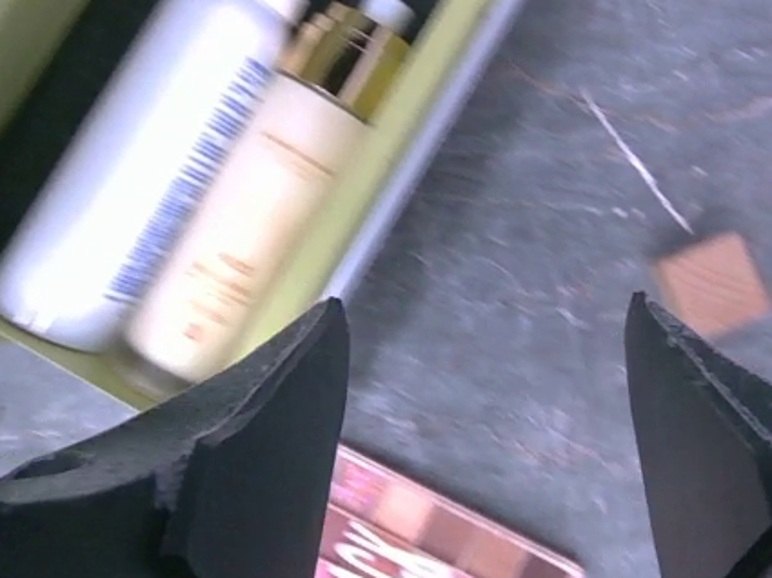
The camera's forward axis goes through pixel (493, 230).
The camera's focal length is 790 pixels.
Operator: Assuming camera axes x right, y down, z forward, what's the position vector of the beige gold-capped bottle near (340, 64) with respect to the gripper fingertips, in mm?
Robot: (-49, -72, 111)
